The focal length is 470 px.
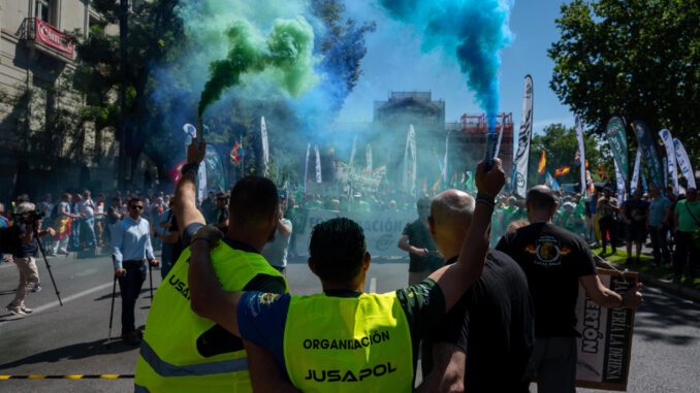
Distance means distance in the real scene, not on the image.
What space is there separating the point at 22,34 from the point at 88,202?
41.3ft

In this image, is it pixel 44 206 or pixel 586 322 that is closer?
pixel 586 322

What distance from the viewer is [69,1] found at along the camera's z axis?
2578cm

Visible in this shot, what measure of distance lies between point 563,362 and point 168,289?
2283 mm

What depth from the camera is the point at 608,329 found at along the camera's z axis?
3086mm

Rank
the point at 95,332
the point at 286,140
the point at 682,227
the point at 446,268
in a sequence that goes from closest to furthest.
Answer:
the point at 446,268 → the point at 95,332 → the point at 682,227 → the point at 286,140

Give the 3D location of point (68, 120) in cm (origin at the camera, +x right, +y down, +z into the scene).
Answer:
(-1506, -409, 2505)

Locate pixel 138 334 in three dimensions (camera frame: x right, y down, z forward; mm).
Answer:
(-2757, 1806, 6109)

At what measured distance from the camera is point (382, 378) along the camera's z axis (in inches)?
57.2

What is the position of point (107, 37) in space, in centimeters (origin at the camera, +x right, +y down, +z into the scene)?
(-1244, -817, 2405)

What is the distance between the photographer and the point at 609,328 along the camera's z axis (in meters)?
3.08

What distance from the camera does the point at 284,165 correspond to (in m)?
31.1

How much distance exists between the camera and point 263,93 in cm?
1794

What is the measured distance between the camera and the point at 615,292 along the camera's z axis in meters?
3.00

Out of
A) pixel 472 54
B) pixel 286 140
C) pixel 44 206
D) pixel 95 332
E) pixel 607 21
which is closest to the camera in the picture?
pixel 472 54

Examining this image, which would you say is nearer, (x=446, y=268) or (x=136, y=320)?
(x=446, y=268)

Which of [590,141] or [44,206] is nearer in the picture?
[44,206]

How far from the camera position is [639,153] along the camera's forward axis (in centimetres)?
1348

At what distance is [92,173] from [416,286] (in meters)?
31.9

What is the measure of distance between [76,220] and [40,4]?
1561 cm

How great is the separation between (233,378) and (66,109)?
28.0 metres

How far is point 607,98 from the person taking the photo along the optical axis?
20609mm

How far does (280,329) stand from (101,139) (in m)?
32.5
